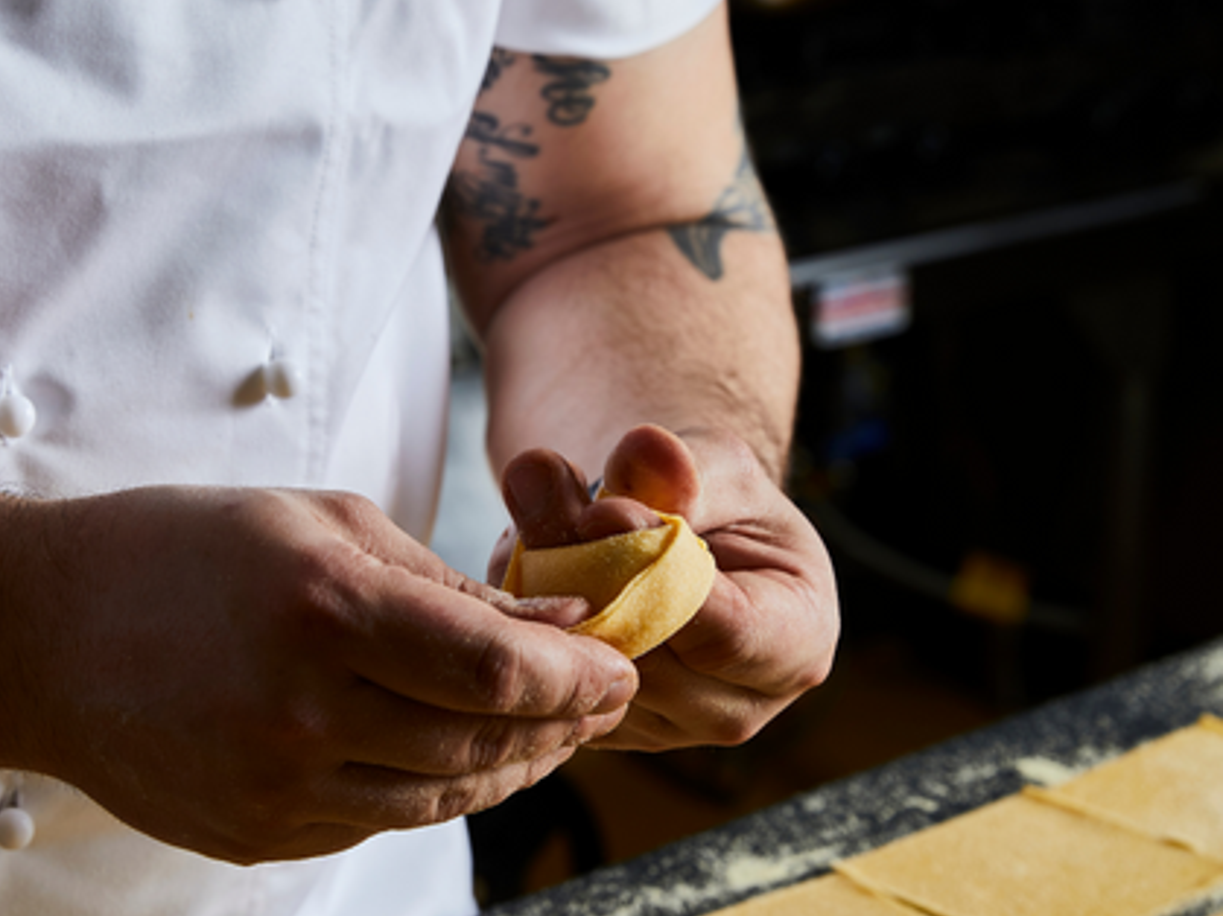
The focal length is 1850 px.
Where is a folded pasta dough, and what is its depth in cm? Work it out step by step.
Position in the image: (623, 581)
Opposite edges: (506, 581), (710, 581)
Apparent size = 710 - 506 = 204 px
Actual size: about 5.3 cm
Distance from the camera = focal length * actual size / apparent size = 1850 * 5.3 / 204 = 48.1 cm
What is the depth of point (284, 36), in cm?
53.9
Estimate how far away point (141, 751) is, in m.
0.406
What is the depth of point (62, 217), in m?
0.510
